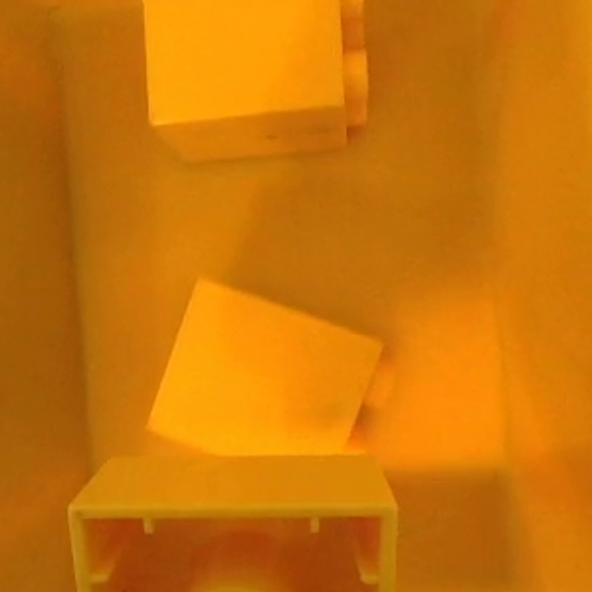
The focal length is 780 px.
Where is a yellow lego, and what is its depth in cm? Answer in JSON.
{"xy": [252, 32], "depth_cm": 14.7}
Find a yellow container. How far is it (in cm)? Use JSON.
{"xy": [24, 240], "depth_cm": 16.2}
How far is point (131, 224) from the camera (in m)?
0.186
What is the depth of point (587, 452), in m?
0.118
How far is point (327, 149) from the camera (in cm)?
17.6
